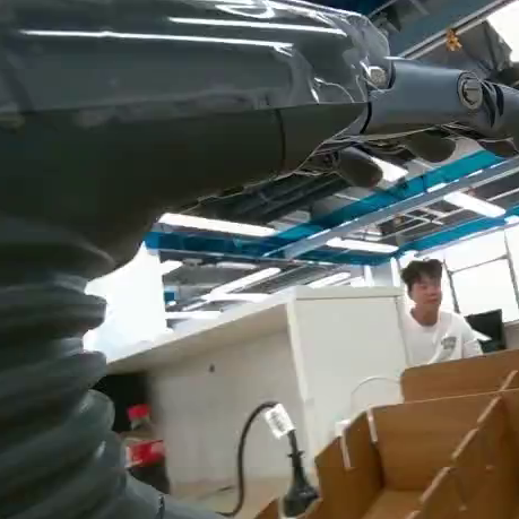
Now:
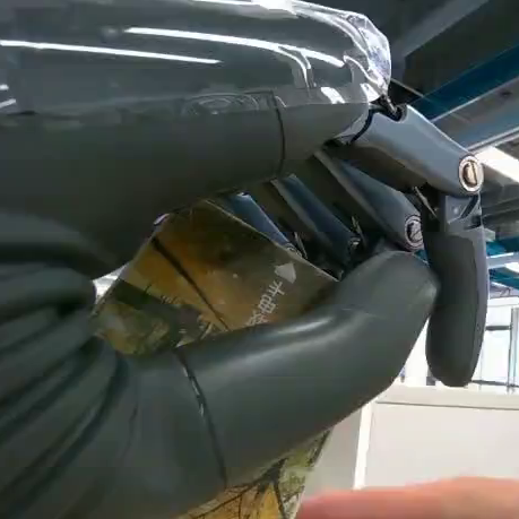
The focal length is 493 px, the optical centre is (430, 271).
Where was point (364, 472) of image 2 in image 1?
[298, 360]
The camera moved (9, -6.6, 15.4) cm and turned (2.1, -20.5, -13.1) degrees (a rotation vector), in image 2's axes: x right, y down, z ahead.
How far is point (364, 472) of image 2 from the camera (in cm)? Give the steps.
Match in image 1: (298, 360)
Lens distortion: small
Without the rotation = (298, 360) rotated by (-2.1, 20.5, 13.1) degrees = (458, 364)
Parallax in y = 364 - 472 = -108 px
Pixels from centre = 364 - 271 = 93 px
Depth = (focal length * move down - pixels from centre * move ahead) / parallax = (493 * (-6.6) - 93 * 15.4) / (-108) = (-3253.8 - 1432.2) / (-108) = -4686 / (-108) = 43.4 cm
